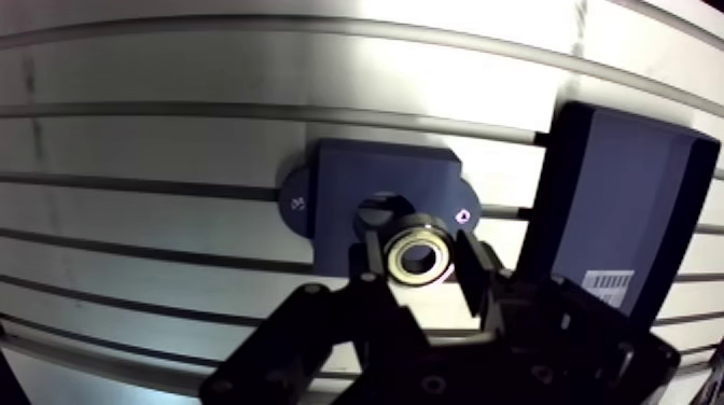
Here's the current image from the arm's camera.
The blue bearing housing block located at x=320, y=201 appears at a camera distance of 8.6 inches.
